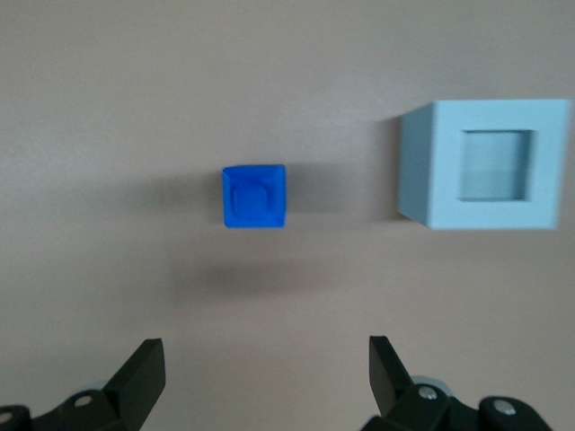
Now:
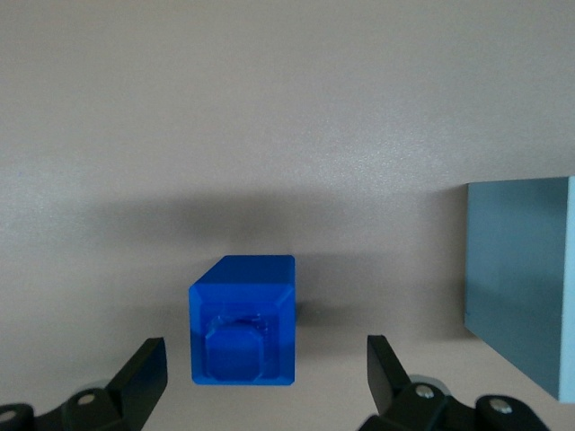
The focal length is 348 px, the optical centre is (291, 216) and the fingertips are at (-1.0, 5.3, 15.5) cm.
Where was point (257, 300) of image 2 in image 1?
[262, 174]
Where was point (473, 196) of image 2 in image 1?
[403, 123]
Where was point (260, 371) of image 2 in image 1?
[265, 213]
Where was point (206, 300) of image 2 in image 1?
[232, 176]
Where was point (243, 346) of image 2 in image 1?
[256, 196]
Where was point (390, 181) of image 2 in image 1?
[349, 114]
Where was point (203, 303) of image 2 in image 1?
[231, 177]
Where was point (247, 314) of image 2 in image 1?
[257, 182]
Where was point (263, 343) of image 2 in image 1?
[267, 196]
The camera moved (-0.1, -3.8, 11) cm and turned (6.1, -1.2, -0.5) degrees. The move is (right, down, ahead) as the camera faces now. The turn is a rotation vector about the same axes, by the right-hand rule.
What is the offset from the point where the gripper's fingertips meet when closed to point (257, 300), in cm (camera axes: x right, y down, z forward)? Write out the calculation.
Same point in image 1: (262, 174)
Lens distortion: small
Corrected for the turn = (262, 174) rotated by (-6.1, 1.2, 0.5) degrees = (270, 211)
Disparity in y = 211 - 300 = -89 px
Pixels from centre = 211 - 216 = -5 px
Depth = (focal length · move down - pixels from centre · move ahead) / disparity = (348 · (-3.8) - (-5) · 11) / (-89) = (-1322.4 - (-55)) / (-89) = -1267.4 / (-89) = 14.2 cm
Right of the camera = (x - centre x) · depth / focal length = (257 - 291) · 14.2 / 348 = -1.4 cm
Down from the camera = (y - centre y) · depth / focal length = (300 - 216) · 14.2 / 348 = 3.4 cm
Offset = (right, down, depth) - fingertips = (-1.4, 3.4, 14.2) - (-1.0, 5.3, 15.5) = (-0.4, -1.9, -1.3) cm
Between the fingers? no
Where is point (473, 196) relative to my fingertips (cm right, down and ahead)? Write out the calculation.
Same point in image 1: (403, 123)
Lens distortion: small
Corrected for the turn = (403, 123) rotated by (-6.1, 1.2, 0.5) degrees = (409, 162)
Disparity in x = 409 - 473 = -64 px
Pixels from centre = 409 - 291 = 118 px
Depth = (focal length · move right - pixels from centre · move ahead) / disparity = (348 · (-0.1) - 118 · 11) / (-64) = (-34.8 - 1298) / (-64) = -1332.8 / (-64) = 20.8 cm
Right of the camera = (x - centre x) · depth / focal length = (473 - 291) · 20.8 / 348 = 10.9 cm
Down from the camera = (y - centre y) · depth / focal length = (196 - 216) · 20.8 / 348 = -1.2 cm
Offset = (right, down, depth) - fingertips = (10.9, -1.2, 20.8) - (-1.0, 5.3, 15.5) = (11.9, -6.5, 5.3) cm
Between the fingers? no
